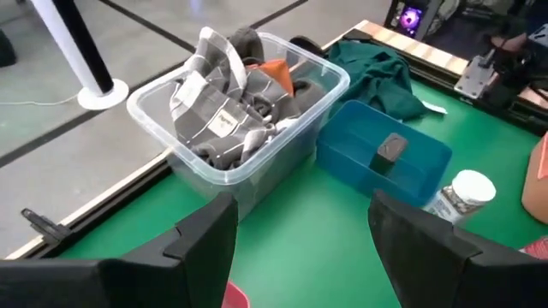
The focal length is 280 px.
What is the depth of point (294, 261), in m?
0.37
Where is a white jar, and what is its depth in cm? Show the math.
Pixel: (463, 197)
Endpoints: (449, 186), (473, 212)
Apparent size = sqrt((473 - 449)^2 + (212 - 186)^2) = 35 px
Real size: about 4.1 cm
Distance = focal length * real size / apparent size = 280 * 4.1 / 35 = 32.8 cm
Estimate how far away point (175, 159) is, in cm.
38.8
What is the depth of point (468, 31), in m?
2.36
